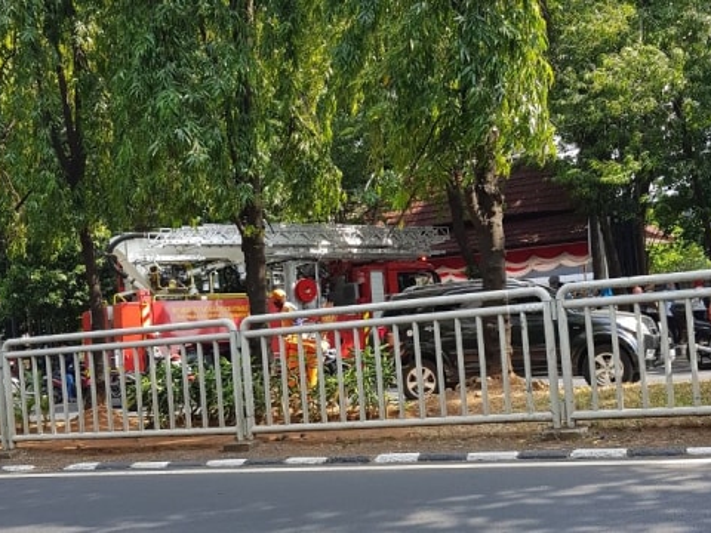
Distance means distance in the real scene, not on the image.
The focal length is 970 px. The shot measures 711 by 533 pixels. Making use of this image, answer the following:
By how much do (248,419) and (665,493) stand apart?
15.0ft

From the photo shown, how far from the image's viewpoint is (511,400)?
872cm

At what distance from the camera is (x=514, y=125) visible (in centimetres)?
1030

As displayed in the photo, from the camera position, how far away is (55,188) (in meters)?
13.5

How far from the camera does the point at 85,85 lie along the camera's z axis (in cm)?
1374

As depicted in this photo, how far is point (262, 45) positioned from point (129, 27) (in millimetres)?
1605

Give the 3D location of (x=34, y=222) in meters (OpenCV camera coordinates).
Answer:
(-4.53, -0.62, 13.86)

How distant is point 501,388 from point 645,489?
3191 millimetres

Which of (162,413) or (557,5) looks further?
(557,5)

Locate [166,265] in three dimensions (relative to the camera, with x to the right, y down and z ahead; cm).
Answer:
(-377, -1, 1949)

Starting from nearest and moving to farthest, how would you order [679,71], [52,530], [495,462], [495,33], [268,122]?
[52,530]
[495,462]
[495,33]
[268,122]
[679,71]

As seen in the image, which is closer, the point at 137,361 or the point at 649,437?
the point at 649,437

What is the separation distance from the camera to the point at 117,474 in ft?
29.3

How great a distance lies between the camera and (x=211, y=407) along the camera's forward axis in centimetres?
1006

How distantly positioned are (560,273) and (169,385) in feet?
65.7

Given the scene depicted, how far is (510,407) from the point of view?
27.4ft

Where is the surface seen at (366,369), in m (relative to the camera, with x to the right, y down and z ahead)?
(0.11, 0.99, 9.29)

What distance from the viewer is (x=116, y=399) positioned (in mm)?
12123

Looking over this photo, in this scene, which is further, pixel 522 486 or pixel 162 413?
pixel 162 413

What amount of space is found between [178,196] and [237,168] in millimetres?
794

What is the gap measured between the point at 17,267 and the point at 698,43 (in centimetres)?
1983

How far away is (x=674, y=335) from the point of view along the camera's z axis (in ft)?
27.2

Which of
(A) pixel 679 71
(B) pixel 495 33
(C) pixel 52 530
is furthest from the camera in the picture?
(A) pixel 679 71
